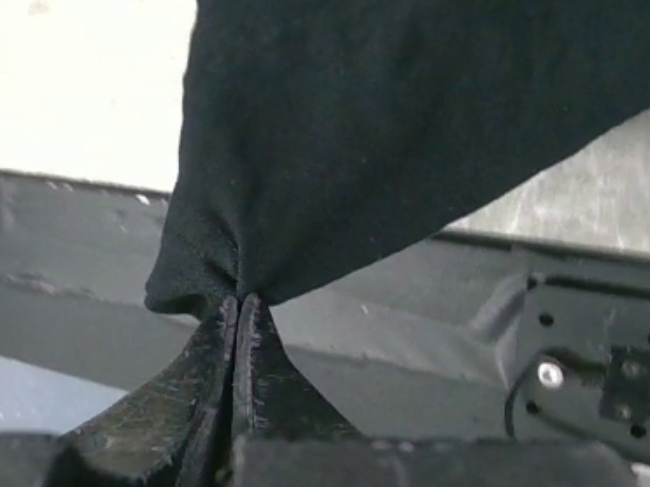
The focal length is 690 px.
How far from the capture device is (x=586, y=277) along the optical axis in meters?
0.29

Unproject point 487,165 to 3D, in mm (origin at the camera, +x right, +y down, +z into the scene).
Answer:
(59, -29, 258)

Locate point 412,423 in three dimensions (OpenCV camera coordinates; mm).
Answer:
(41, 84, 330)

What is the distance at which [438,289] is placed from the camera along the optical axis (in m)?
0.31

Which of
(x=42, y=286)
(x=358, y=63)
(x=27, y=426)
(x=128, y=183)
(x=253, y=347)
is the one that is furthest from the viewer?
(x=27, y=426)

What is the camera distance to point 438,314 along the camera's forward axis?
1.030ft

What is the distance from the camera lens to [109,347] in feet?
1.28

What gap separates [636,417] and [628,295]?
51mm

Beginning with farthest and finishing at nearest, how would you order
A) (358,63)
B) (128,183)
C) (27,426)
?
(27,426) → (128,183) → (358,63)

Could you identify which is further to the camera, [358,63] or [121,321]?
[121,321]

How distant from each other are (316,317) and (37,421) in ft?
0.72

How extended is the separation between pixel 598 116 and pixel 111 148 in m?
0.24

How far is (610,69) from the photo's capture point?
0.25 metres

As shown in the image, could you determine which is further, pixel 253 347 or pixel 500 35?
pixel 500 35

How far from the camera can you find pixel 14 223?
397 mm

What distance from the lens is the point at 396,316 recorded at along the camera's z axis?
12.65 inches

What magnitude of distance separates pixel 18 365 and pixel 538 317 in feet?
1.04

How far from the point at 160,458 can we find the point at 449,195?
203 mm

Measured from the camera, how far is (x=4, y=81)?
1.238ft

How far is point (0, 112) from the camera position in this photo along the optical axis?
1.261 ft

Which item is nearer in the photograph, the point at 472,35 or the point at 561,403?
the point at 472,35

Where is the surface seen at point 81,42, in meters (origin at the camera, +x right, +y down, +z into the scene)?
(-0.129, -0.106, 0.352)

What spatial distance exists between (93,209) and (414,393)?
0.20m
